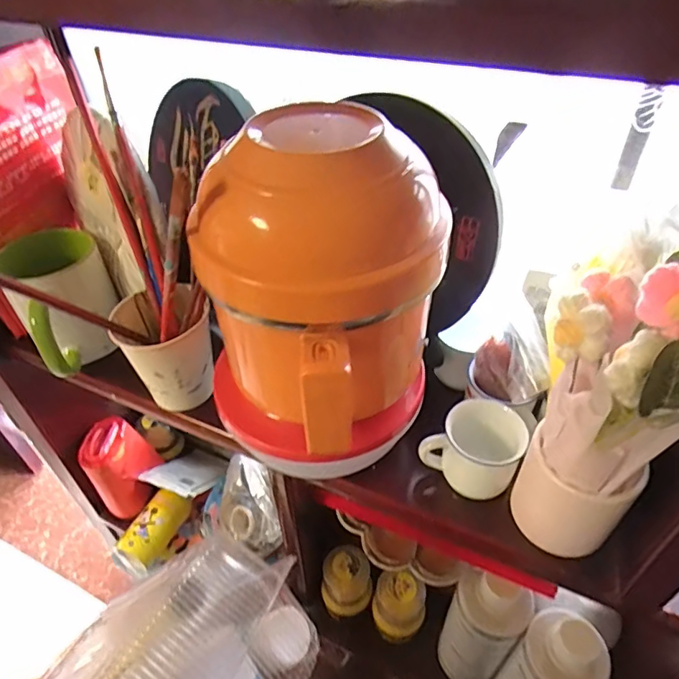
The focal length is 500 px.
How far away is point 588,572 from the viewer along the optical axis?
0.31m

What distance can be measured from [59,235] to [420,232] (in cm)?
35.1

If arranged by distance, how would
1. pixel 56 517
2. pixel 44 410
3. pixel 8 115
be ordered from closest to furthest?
pixel 8 115
pixel 44 410
pixel 56 517

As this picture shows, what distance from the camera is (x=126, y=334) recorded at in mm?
370

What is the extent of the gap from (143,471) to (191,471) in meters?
0.06

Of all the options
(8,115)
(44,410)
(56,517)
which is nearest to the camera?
(8,115)

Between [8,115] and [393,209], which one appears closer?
[393,209]

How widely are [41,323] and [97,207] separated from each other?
0.10 meters

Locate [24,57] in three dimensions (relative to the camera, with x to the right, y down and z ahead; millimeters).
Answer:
(-255, -229, 403)

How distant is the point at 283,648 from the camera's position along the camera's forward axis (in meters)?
0.30

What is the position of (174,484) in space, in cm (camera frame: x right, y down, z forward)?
(-20.4, 17.9, 61.8)

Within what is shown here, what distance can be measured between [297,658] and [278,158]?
285 millimetres

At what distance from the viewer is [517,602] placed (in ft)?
1.32

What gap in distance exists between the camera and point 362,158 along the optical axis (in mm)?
225

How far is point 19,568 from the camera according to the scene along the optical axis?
1.43 meters

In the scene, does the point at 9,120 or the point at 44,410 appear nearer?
the point at 9,120

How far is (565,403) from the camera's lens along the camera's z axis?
0.867 feet

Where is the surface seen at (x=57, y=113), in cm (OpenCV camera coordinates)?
(-25.5, -20.5, 45.2)

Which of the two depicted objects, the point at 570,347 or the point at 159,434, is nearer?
the point at 570,347

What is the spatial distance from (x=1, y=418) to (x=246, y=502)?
1.33 metres

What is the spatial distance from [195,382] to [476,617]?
0.30 metres

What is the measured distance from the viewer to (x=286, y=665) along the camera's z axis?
0.979 feet

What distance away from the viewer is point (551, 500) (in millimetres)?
298
